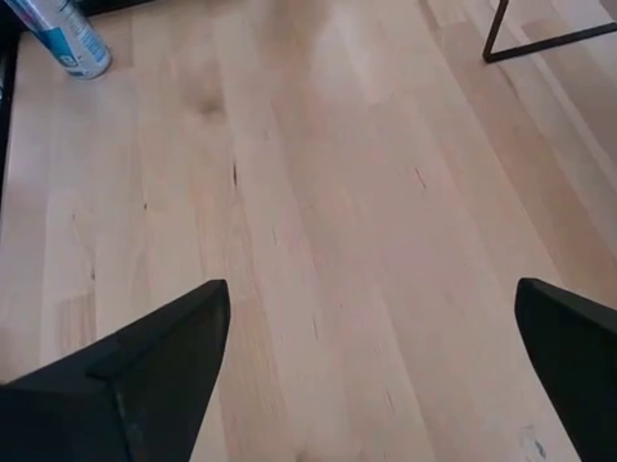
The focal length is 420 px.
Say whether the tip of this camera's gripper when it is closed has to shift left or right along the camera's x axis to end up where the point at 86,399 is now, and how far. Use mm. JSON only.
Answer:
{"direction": "left", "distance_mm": 45}

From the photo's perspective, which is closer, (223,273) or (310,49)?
(223,273)

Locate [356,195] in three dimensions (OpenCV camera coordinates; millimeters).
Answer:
(44, -32, 376)

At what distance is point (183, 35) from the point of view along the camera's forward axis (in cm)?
49.7

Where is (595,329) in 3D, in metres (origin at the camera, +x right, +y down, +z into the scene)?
(0.054, 0.018, 0.074)

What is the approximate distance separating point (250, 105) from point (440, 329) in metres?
0.289

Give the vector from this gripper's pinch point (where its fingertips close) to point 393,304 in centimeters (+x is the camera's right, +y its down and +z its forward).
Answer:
(5.2, 4.1, 22.2)

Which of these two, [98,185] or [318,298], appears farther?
[98,185]

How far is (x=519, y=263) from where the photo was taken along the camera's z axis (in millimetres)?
331

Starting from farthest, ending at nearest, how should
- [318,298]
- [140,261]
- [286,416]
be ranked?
[140,261], [318,298], [286,416]

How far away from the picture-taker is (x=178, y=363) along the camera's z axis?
7.8 cm

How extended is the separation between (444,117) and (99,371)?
0.398 meters

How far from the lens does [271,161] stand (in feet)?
1.328

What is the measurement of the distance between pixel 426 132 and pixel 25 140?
1.378 feet

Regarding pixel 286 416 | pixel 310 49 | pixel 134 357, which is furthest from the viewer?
pixel 310 49

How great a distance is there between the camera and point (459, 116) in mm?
399

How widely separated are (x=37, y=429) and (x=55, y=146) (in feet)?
1.564

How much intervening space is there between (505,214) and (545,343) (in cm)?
28.8

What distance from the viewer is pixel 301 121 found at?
1.380ft

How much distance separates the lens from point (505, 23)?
44.5 cm

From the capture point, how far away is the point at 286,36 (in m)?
0.474

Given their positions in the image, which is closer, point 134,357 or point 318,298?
point 134,357

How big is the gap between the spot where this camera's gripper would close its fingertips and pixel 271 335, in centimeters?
23.9

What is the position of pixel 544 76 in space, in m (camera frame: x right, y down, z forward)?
(0.240, -0.158, 0.407)

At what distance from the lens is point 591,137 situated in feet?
1.217

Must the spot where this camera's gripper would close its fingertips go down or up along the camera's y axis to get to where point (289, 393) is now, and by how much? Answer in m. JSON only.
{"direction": "down", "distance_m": 0.104}

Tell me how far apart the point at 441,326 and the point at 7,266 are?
15.32 inches
